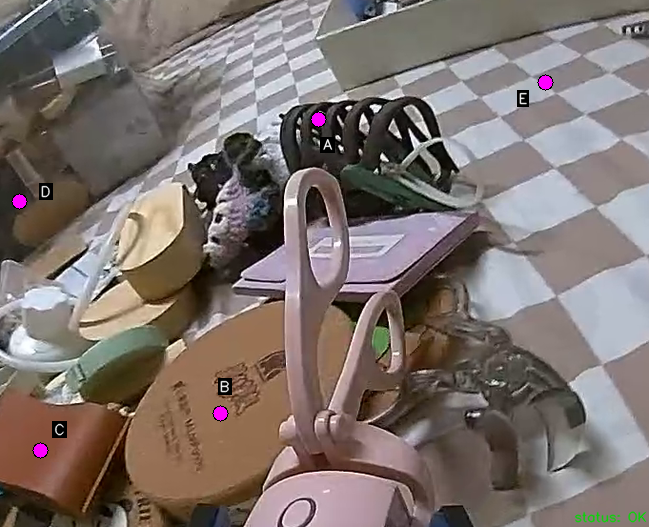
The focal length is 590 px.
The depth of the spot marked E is 33.6 cm.
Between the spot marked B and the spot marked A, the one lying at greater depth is the spot marked A.
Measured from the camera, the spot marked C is 21.2 cm away.
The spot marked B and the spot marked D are 46.3 cm apart.
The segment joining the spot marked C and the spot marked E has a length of 33.7 cm.
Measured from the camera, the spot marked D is 54.7 cm away.
